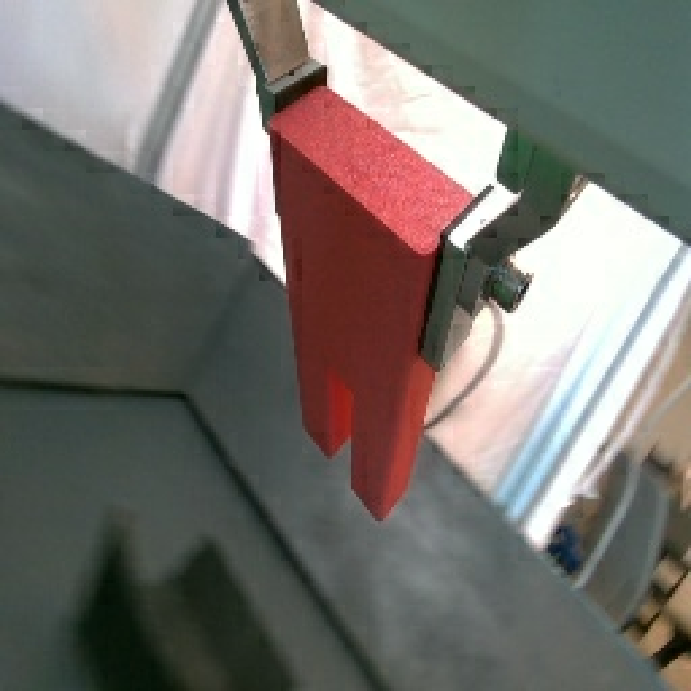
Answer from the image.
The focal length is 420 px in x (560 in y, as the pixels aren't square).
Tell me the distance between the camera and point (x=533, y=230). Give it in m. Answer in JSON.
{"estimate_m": 0.092}
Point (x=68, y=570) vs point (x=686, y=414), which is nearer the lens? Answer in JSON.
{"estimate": "point (x=68, y=570)"}
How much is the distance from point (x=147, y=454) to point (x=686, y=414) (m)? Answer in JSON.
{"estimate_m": 3.324}
